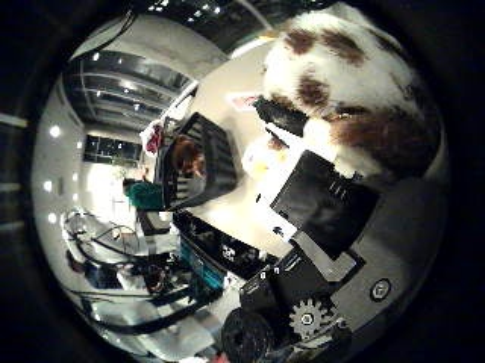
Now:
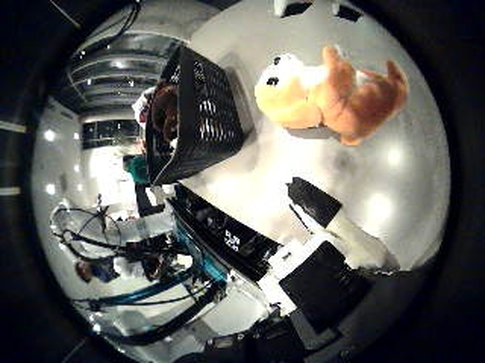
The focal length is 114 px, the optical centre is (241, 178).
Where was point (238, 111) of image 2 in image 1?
[234, 164]
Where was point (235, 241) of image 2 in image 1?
[231, 252]
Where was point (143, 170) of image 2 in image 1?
[143, 196]
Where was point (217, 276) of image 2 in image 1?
[214, 283]
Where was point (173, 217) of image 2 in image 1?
[179, 237]
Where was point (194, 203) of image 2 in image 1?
[198, 226]
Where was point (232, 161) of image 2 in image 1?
[229, 196]
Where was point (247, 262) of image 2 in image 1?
[239, 268]
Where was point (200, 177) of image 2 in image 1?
[204, 207]
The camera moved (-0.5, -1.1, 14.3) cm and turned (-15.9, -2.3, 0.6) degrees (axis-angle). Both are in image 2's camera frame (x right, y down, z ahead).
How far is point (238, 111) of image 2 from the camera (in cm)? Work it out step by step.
In image 1: (234, 164)
Lens distortion: too large to triangulate
Depth ≈ 23.0 cm
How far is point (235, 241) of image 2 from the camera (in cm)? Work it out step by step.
In image 1: (231, 252)
Lens distortion: too large to triangulate
Depth ≈ 27.8 cm
